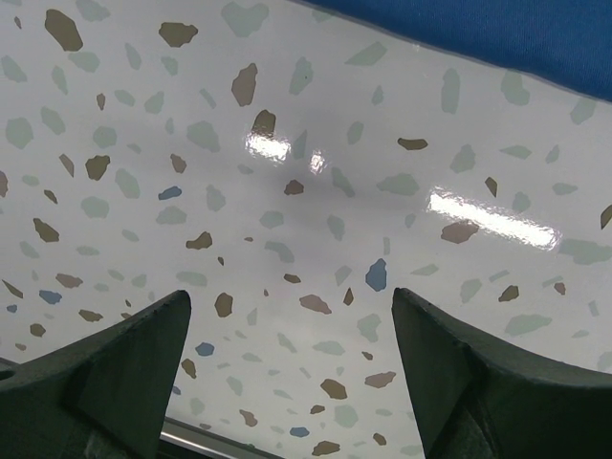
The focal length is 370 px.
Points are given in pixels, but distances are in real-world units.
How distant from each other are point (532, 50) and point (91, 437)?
0.193 metres

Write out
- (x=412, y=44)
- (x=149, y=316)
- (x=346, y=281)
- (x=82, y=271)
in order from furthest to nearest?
(x=82, y=271) > (x=346, y=281) > (x=412, y=44) > (x=149, y=316)

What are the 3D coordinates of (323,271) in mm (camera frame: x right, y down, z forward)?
(7, 23, 222)

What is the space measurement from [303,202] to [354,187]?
0.095ft

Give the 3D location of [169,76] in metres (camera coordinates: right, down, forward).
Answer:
(-0.072, -0.079, 0.188)

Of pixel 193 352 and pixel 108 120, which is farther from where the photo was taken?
pixel 193 352

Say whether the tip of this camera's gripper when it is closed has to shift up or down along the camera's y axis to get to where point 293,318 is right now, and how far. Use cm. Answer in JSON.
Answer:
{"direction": "down", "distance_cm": 3.1}

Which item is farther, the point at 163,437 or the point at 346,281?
the point at 163,437

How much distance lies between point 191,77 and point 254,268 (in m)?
0.112

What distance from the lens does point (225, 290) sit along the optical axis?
241 mm

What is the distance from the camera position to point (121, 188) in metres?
0.221

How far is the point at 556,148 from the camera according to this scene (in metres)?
0.172

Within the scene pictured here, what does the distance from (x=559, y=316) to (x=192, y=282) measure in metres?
0.219

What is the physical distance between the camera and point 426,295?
216 mm

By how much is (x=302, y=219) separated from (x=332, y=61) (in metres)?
0.083

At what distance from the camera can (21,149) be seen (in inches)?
8.68

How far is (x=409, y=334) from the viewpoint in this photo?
0.409 feet

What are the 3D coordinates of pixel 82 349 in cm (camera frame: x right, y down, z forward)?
(-5.5, 2.8, 8.8)

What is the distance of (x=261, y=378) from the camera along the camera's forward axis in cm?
27.0

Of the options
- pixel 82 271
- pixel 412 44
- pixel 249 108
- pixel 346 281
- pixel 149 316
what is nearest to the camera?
pixel 149 316

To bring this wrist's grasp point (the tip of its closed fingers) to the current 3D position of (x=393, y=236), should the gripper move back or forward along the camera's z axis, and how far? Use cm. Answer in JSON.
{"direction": "forward", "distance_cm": 5.7}

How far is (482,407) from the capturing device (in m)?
0.075

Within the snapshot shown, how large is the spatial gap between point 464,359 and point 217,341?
0.694 ft

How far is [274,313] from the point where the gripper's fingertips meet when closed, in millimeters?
99

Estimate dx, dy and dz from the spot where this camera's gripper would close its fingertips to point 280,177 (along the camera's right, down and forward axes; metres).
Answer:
(-0.009, -0.054, 0.053)

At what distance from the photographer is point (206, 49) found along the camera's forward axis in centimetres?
17.9
